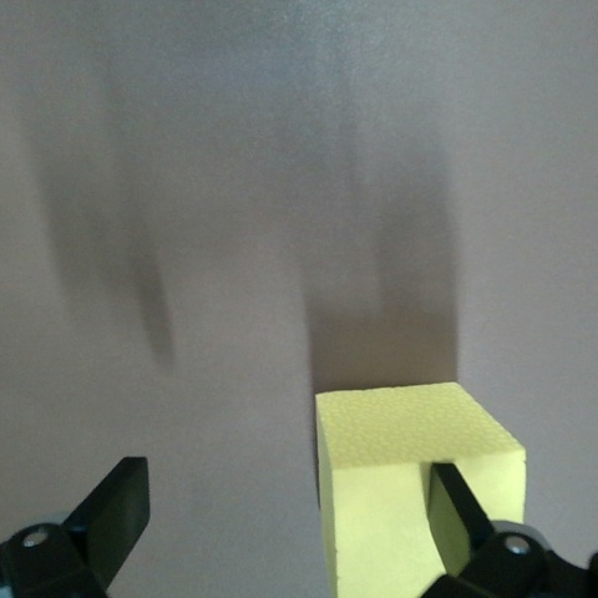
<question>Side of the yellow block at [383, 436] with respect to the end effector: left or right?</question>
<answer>right</answer>
